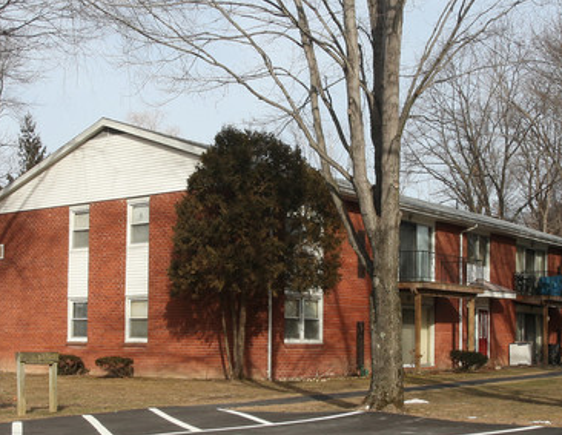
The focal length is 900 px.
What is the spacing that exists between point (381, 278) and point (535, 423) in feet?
12.1

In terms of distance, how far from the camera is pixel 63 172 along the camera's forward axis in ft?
99.3

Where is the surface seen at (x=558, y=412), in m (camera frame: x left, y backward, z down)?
(-4.81, -15.36, 3.38)

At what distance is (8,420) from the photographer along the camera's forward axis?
13.9 meters

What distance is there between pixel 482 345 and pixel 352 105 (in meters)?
21.0

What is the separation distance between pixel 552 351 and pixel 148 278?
20.0 metres

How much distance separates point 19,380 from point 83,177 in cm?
1563

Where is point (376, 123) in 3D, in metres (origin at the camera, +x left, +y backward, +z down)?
(-1.74, -16.24, -1.69)

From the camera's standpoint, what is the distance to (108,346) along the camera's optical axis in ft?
91.1

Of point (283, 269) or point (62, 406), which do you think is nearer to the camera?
point (62, 406)

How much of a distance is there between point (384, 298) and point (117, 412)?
16.4 feet

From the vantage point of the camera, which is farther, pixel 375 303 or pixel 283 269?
pixel 283 269

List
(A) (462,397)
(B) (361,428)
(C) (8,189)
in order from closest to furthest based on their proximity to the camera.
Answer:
(B) (361,428) → (A) (462,397) → (C) (8,189)

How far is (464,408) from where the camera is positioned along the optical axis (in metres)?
16.3

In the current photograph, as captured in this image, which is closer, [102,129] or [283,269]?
[283,269]

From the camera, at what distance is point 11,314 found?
31224mm

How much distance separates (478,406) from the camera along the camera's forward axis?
1680 cm

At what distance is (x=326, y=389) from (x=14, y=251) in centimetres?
1429

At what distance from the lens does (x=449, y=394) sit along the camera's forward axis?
20920 millimetres

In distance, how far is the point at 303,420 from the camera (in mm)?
14358

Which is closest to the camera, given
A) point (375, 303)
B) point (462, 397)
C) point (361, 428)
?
point (361, 428)

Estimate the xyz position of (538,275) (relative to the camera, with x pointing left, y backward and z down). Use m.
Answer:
(-11.24, -38.92, 2.55)

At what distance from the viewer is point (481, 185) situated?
167ft
